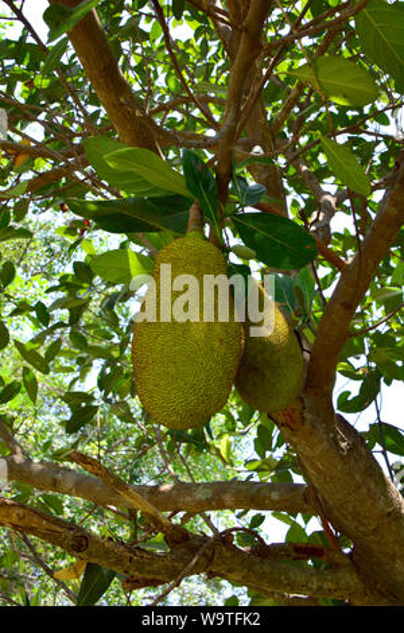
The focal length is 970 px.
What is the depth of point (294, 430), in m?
2.151
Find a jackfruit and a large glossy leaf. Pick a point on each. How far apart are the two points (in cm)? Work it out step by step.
Jackfruit: at (186, 346), depth ≈ 172.2 cm
Large glossy leaf: at (135, 213), depth ≈ 186.0 cm
Gap across the image ≈ 26.9 cm
Depth gap = 186.0 - 172.2 = 13.8 cm
Total distance = √(gap across the image² + depth gap²) = √(26.9² + 13.8²) = 30.2 cm
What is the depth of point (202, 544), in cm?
198.4
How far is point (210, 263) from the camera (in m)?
1.809
